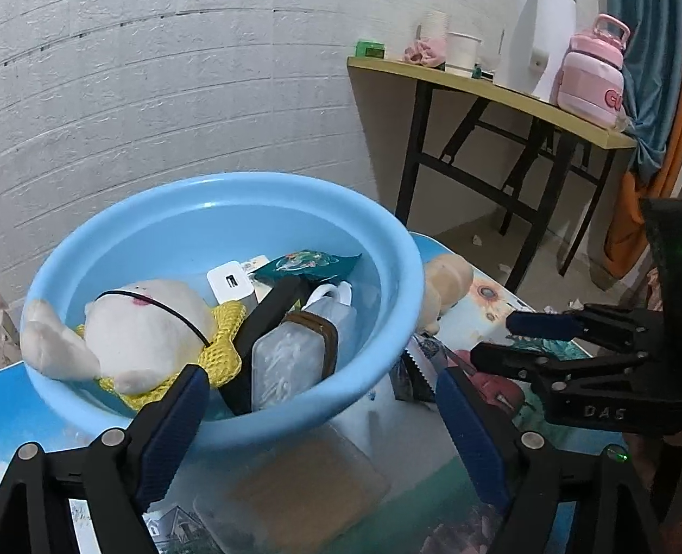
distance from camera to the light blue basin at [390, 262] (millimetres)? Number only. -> 207
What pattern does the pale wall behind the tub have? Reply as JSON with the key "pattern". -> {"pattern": "brick"}
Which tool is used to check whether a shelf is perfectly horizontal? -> A spirit level
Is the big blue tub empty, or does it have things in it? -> The blue tub has several things in it.
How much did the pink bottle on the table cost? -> Can't tell from the photo.
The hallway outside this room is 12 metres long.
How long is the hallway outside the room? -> 12 metres
